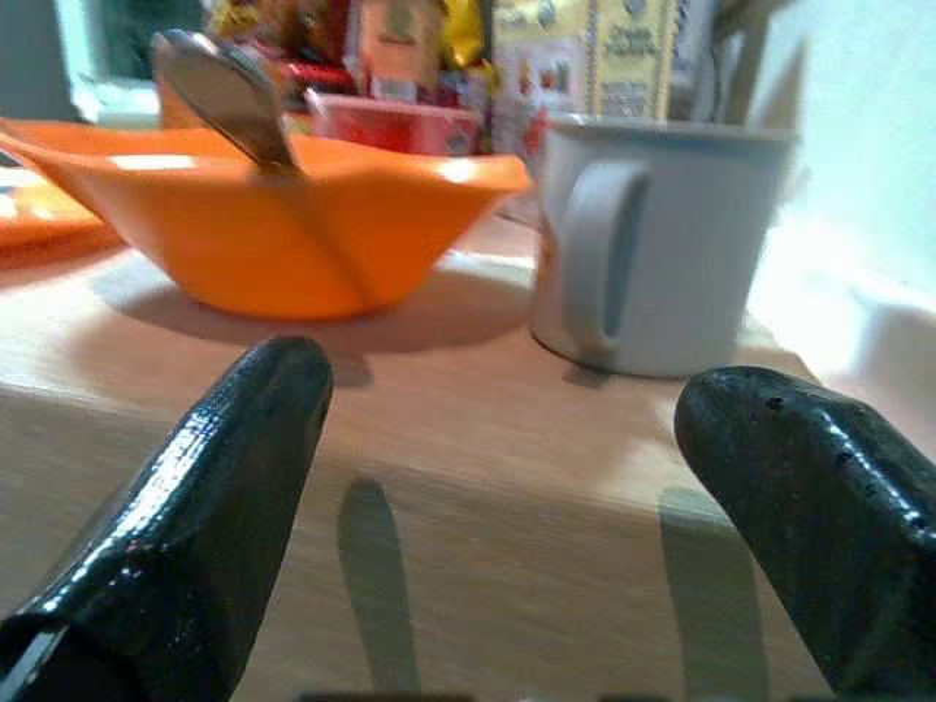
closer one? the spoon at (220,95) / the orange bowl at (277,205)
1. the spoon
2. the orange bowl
1
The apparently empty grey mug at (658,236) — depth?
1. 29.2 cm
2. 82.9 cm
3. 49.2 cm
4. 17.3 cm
4
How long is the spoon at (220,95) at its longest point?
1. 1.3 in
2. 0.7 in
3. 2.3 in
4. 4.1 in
1
